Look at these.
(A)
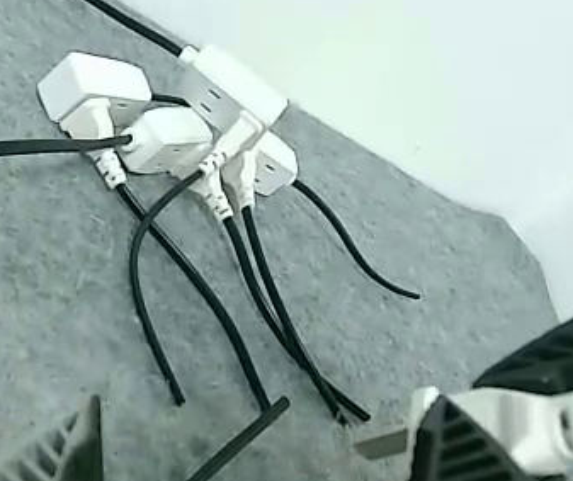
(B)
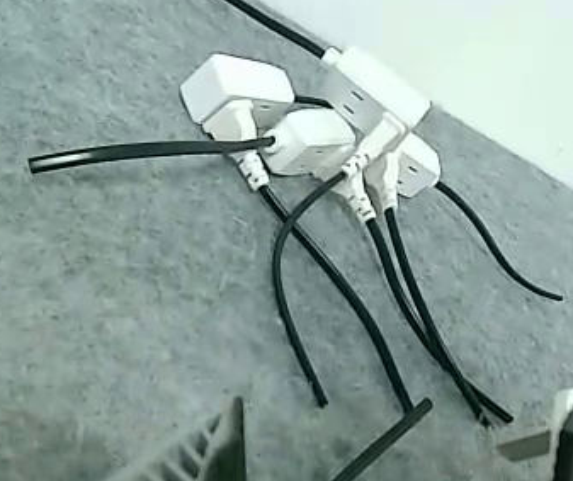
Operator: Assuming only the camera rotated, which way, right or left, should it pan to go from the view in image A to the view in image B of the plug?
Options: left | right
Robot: left
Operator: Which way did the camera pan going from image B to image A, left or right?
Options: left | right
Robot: right
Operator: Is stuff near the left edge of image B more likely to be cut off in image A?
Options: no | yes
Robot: yes
